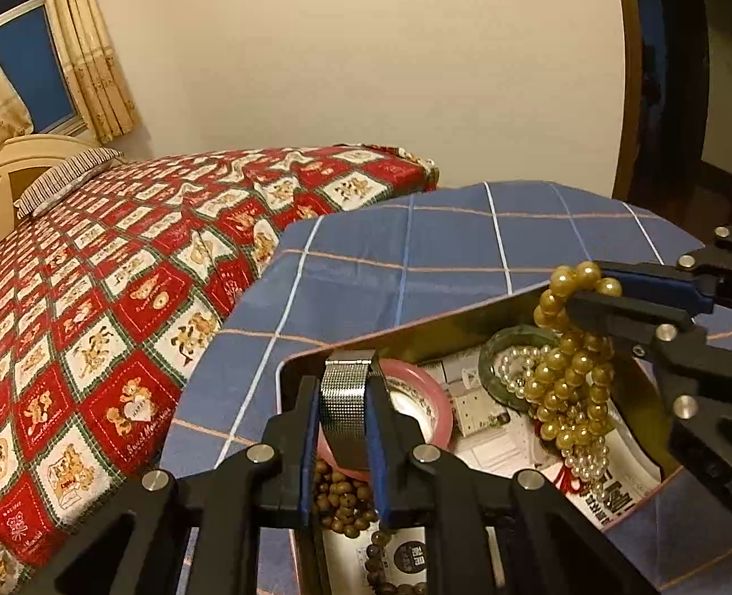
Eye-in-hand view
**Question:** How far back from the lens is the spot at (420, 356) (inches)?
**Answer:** 9 inches.

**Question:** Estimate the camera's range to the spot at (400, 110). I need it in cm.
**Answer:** About 132 centimetres.

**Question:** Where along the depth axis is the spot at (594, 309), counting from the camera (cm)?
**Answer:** Somewhere near 11 centimetres.

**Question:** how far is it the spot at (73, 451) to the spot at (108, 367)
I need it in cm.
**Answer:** It comes to 10 centimetres.

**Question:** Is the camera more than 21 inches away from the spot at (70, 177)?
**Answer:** Yes

